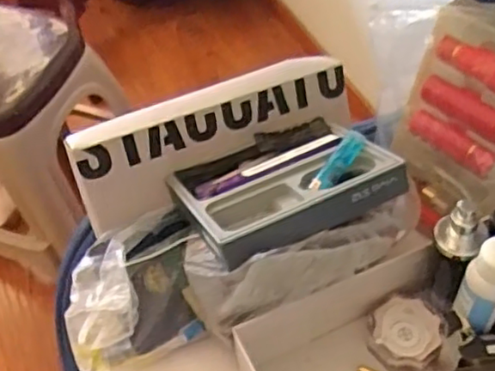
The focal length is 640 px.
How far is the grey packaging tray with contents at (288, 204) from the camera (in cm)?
61.3
